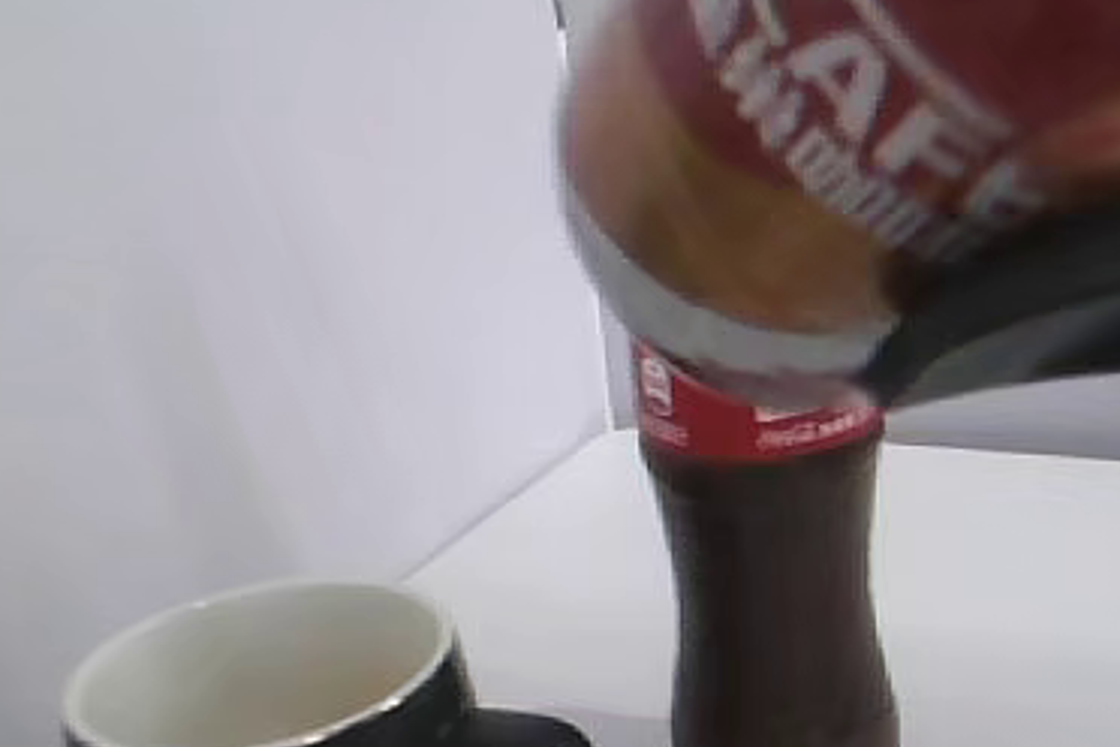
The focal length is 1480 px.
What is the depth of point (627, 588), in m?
0.542
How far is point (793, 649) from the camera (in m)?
0.371
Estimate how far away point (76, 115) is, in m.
0.402
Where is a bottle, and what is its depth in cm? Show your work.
Pixel: (781, 706)
Edges: (680, 601), (869, 591)
Size in pixels = √((869 − 680)² + (601 − 591)²) = 189 px
Actual size ≈ 4.9 cm
Distance = focal length × actual size / size in pixels = 1480 × 4.9 / 189 = 38.4 cm
